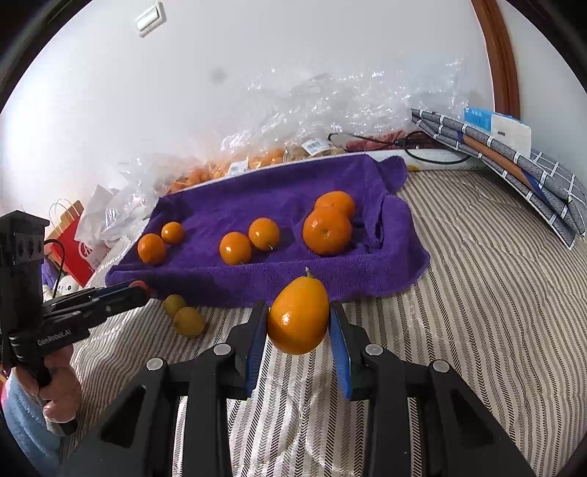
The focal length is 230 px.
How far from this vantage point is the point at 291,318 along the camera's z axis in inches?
3.98

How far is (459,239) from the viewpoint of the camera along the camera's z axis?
17.7 centimetres

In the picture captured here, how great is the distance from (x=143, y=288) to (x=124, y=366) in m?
0.093

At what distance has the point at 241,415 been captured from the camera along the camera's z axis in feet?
0.371

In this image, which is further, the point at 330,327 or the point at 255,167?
the point at 255,167

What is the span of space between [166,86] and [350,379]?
64.0 centimetres

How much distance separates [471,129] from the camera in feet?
0.651

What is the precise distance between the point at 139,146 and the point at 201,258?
509 mm

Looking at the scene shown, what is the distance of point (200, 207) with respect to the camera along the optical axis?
36.1 centimetres

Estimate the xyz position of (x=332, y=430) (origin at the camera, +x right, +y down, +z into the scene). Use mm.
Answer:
(20, 102, 96)

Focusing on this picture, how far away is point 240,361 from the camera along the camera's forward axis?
2.86 inches

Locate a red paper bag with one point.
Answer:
[73,242]

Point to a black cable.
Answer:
(445, 163)

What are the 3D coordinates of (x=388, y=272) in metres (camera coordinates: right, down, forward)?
(0.060, 0.015, 0.141)

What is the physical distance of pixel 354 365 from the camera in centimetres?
7.2

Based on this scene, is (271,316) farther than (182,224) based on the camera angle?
No

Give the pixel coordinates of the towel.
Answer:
(257, 195)

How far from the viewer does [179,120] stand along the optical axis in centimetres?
43.7

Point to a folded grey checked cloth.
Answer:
(514, 165)

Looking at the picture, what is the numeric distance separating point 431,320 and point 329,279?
0.079 meters

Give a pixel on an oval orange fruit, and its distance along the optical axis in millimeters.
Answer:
(298,316), 101 millimeters

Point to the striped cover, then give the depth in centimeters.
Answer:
(477, 294), 13.1 centimeters

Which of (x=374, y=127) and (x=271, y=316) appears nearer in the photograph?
(x=271, y=316)
